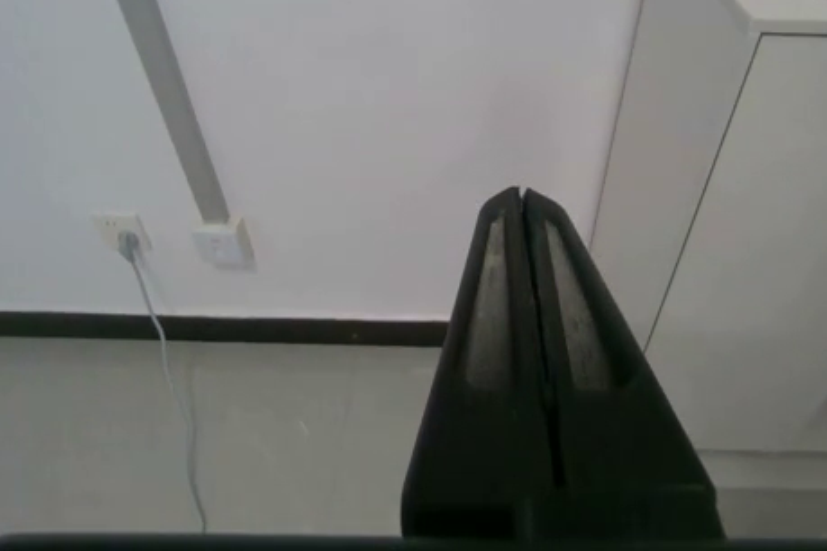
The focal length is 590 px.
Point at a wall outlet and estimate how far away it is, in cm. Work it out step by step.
Position in the image: (220, 238)
Endpoints: (200, 252), (249, 240)
Size in pixels = √((249 − 200)² + (252 − 240)²) = 50 px
Actual size ≈ 6.5 cm
Distance = focal length × actual size / size in pixels = 590 × 6.5 / 50 = 76.7 cm
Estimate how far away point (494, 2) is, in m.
0.57
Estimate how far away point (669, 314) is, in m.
0.52
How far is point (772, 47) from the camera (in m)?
0.35
